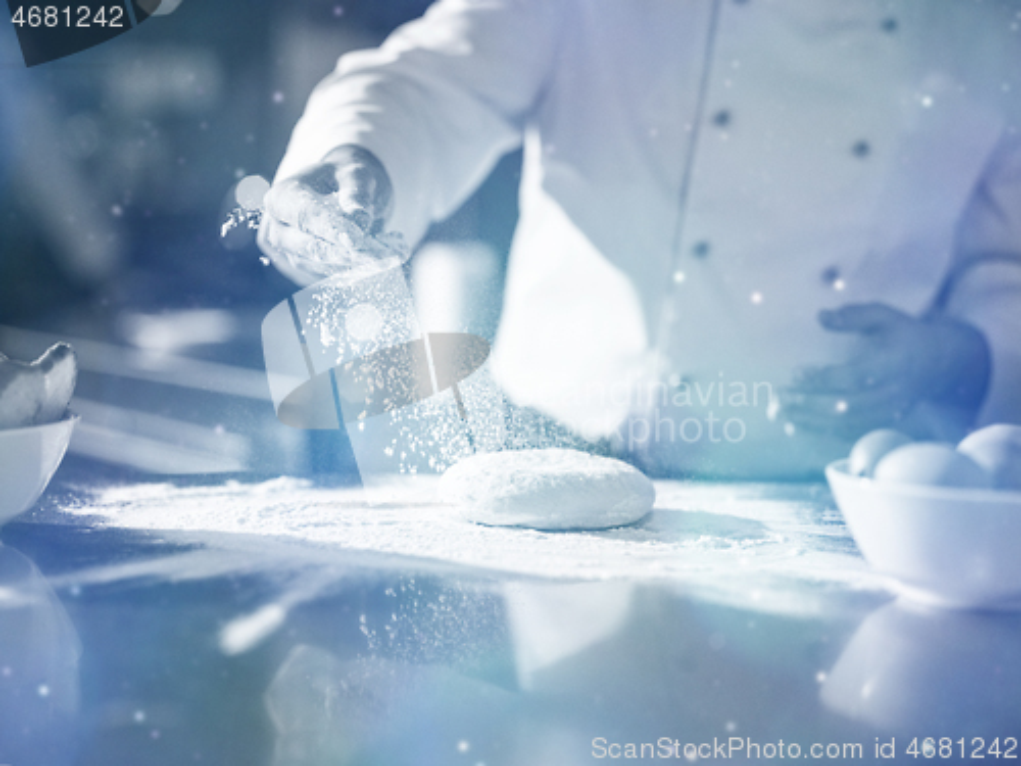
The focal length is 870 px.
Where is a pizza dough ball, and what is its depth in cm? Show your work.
Pixel: (548, 489)
Opposite edges: (440, 485), (654, 495)
Span in the image = √((654 - 440)² + (495 - 485)²) = 214 px
Real span ≈ 16.0 cm
Depth = focal length × real span / span in the image = 870 × 16.0 / 214 = 65.0 cm
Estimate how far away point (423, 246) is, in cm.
86.1
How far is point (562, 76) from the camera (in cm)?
89.2
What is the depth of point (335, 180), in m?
0.720
